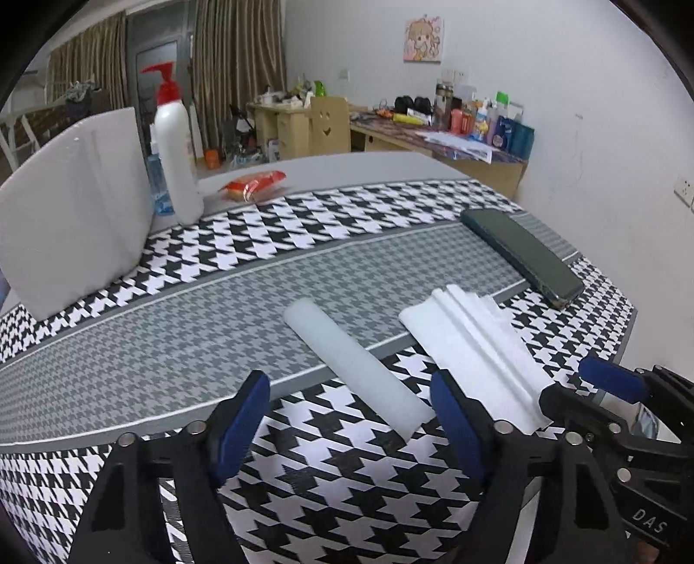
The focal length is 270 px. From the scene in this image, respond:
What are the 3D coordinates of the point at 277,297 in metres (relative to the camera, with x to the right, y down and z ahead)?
(-0.052, -0.003, 0.189)

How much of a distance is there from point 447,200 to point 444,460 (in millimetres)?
323

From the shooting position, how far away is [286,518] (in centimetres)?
9.1

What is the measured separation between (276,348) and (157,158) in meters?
0.294

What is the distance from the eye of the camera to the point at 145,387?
127 mm

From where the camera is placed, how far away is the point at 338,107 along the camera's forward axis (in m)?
0.817

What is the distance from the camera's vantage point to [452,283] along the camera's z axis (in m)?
0.209

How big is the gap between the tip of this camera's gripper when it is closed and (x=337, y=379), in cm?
2.0

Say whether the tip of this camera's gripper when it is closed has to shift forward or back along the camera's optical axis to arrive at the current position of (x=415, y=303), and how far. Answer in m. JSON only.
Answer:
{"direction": "forward", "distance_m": 0.061}

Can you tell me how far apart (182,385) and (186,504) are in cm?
11.2

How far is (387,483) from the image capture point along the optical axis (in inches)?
4.19

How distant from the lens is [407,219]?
0.924 ft

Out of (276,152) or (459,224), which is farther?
(276,152)

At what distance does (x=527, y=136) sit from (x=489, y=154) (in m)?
0.315

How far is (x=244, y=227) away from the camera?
0.255 m

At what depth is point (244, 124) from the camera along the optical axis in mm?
2302

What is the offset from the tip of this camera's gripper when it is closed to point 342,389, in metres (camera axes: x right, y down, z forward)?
(-0.004, 0.014, 0.012)

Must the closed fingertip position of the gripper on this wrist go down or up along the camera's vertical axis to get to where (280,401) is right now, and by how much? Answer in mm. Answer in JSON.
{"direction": "down", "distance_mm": 19}

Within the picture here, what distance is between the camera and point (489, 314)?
0.585ft

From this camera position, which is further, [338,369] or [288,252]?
[288,252]

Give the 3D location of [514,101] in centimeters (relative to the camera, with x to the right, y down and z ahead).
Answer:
(67.4, -81.9, 69.9)

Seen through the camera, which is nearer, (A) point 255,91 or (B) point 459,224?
(B) point 459,224

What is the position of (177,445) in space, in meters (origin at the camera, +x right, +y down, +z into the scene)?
(-0.054, 0.045, 0.062)

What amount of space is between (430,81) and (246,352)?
1.539 metres

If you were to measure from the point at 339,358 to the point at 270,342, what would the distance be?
1.85 inches

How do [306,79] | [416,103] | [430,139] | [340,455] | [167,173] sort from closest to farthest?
[340,455] → [167,173] → [430,139] → [416,103] → [306,79]

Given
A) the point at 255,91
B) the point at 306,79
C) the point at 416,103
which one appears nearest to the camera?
the point at 416,103
